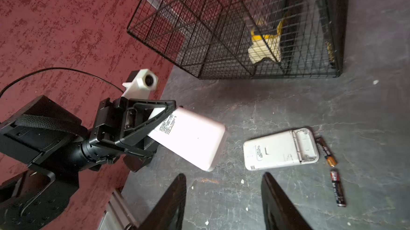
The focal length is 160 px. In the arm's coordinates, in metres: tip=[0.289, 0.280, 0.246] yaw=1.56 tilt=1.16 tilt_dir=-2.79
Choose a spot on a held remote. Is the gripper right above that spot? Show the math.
Held remote: at (191, 140)
Going straight down, the gripper lands at: (312, 191)
Offset right in the image: about -0.081 m
Offset up in the image: about 0.049 m
Image right, in the arm's axes = (cos(yaw), sin(yaw)) = (cos(1.56), sin(1.56)) = (0.011, 1.000)
Image up, in the arm's axes = (-sin(yaw), cos(yaw)) = (-1.000, 0.011)
Move = offset right * image right + offset up * image up = -0.081 * (0.011, 1.000) + 0.049 * (-1.000, 0.011) = (-0.050, -0.080) m
New position = tip + move = (0.289, 0.280) + (-0.050, -0.080) = (0.239, 0.200) m
Length of the move = sqrt((-0.050)^2 + (-0.080)^2) = 0.094 m
Lined up (within 0.02 m)? 0.094 >= 0.02, so no
